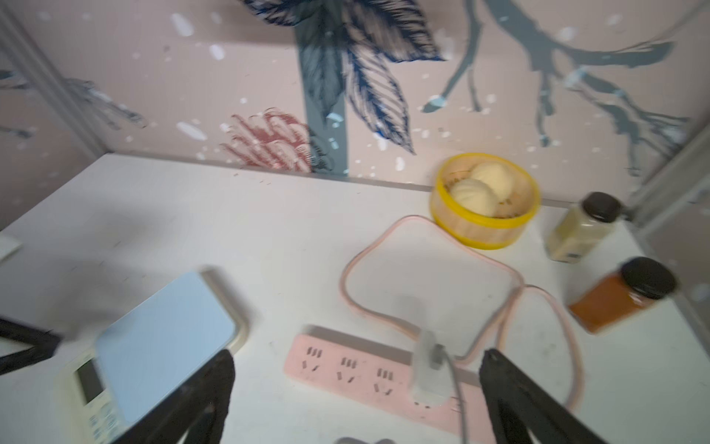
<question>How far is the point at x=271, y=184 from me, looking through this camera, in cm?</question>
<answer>52.3 centimetres.</answer>
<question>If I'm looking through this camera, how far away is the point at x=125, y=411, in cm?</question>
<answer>25.4 centimetres.</answer>
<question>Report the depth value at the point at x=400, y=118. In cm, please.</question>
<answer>47.8 centimetres.</answer>
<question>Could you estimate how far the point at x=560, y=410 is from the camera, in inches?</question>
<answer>2.5 inches.</answer>
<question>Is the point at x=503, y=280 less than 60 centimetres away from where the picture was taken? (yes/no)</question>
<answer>Yes.</answer>
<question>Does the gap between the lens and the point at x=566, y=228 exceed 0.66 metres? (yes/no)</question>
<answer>No.</answer>
